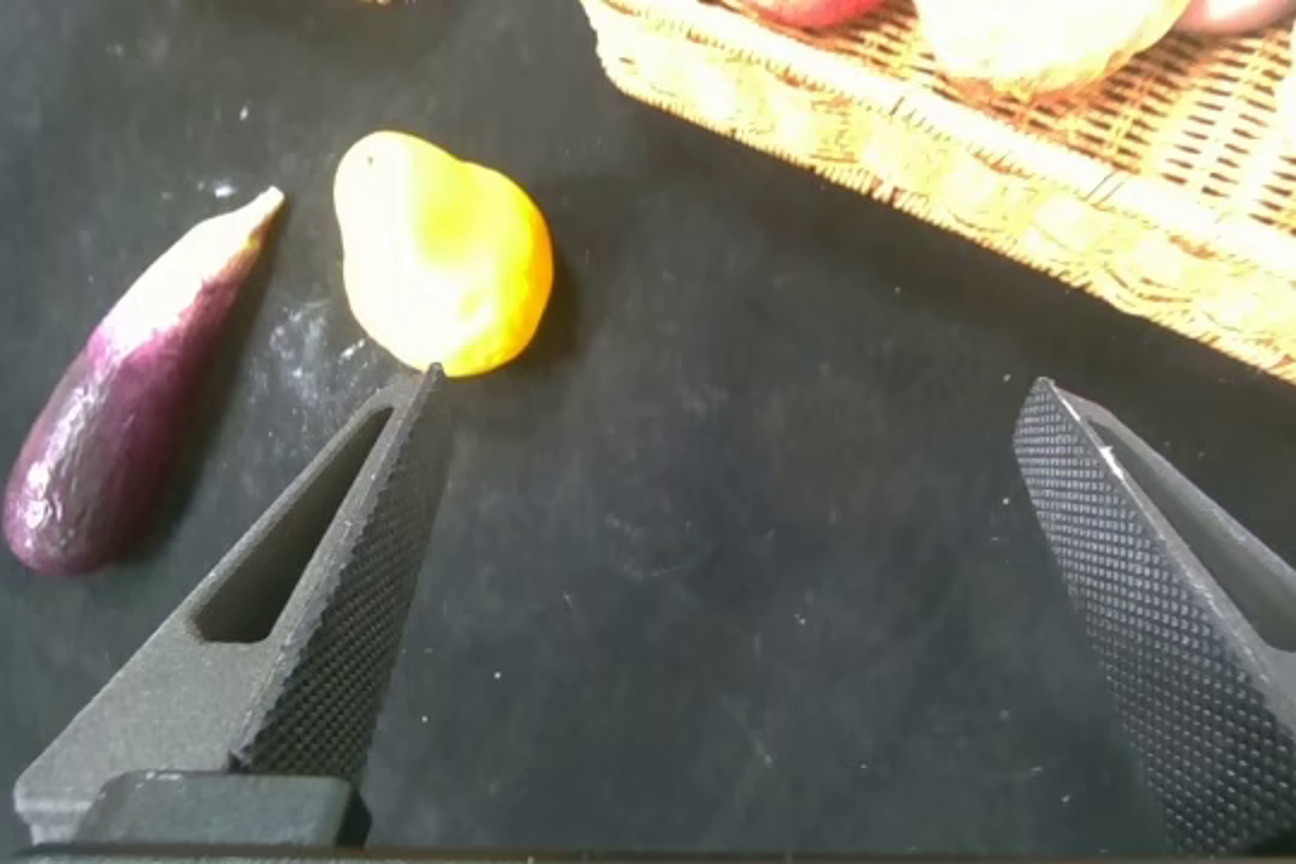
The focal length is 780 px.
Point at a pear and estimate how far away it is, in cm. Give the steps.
Location: (445, 253)
Edges: (336, 218), (546, 308)
Apparent span = √((546 − 336)² + (308 − 218)²) = 228 px
Physical span ≈ 7.0 cm
Depth = focal length × physical span / apparent span = 780 × 7.0 / 228 = 23.9 cm
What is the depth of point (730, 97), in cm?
25.7
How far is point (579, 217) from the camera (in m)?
0.296
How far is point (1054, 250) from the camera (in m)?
0.237
